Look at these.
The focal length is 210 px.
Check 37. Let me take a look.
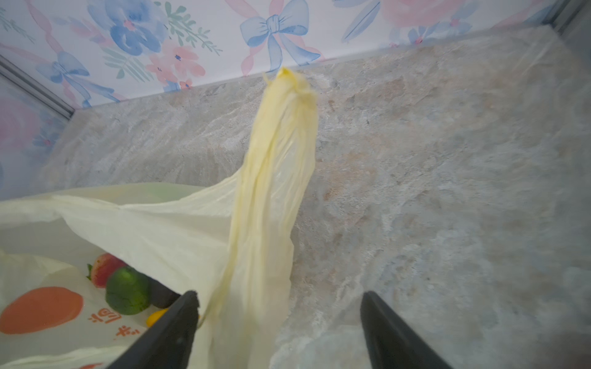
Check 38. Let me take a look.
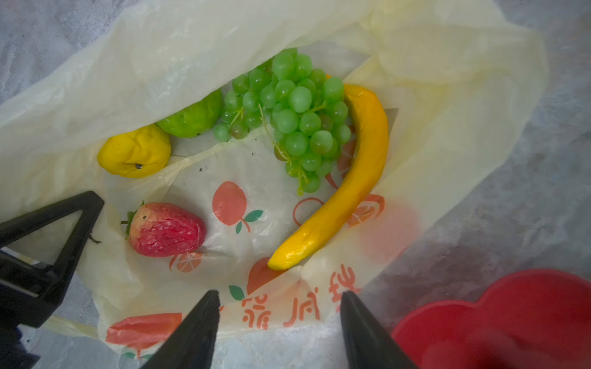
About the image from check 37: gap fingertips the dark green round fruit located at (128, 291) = 272 mm.
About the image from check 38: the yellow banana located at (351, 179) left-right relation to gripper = Right.
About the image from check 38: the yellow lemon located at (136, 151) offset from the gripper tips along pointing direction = 119 mm.
